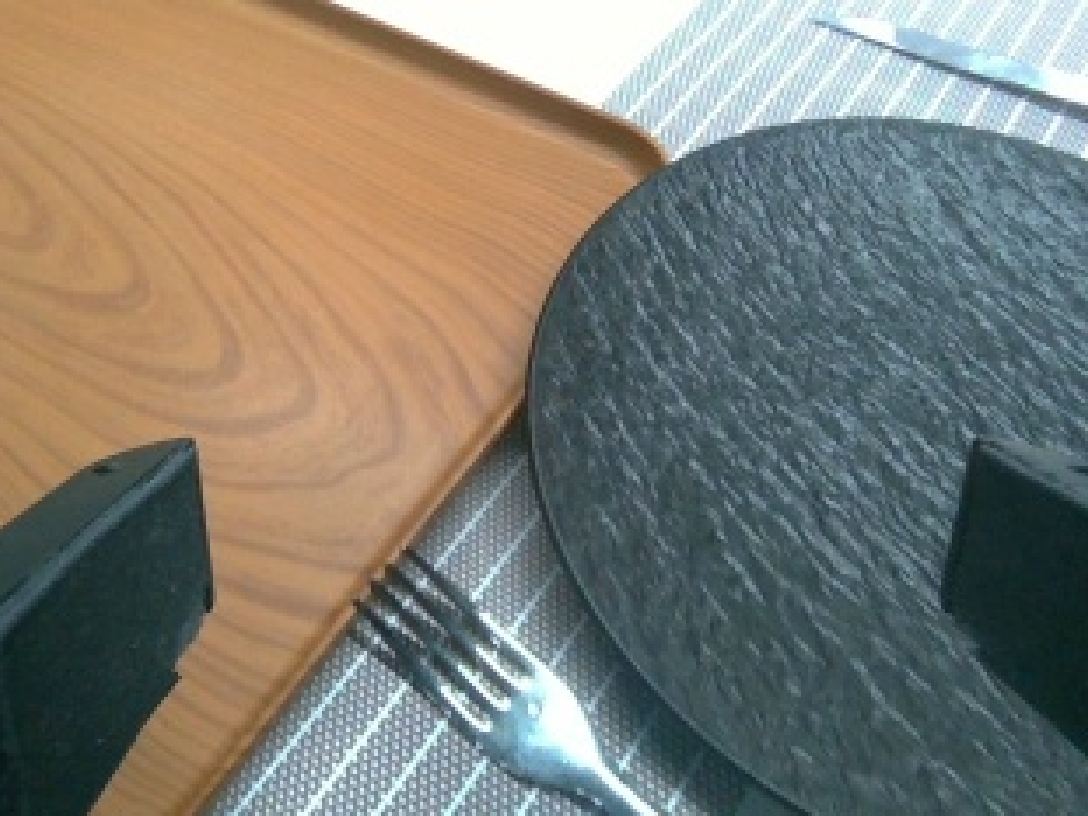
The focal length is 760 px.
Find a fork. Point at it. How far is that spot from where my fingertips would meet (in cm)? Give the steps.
Where the fingertips would meet: pixel (562, 463), depth ≈ 11.2 cm
Fork: pixel (498, 684), depth ≈ 17.9 cm
Ahead = object depth - fingertip depth = 17.9 - 11.2 = 6.7 cm
Right of the fingertips ≈ -1.0 cm
Down from the fingertips ≈ 5.6 cm
Straight-line distance = √(ahead² + right² + down²) = √(6.7² + (-1.0)² + 5.6²) = 8.8 cm
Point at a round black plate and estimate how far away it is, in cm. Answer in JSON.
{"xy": [844, 436], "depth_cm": 19.4}
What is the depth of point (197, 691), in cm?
18.0
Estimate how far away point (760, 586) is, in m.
0.174
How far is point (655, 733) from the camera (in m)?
0.173
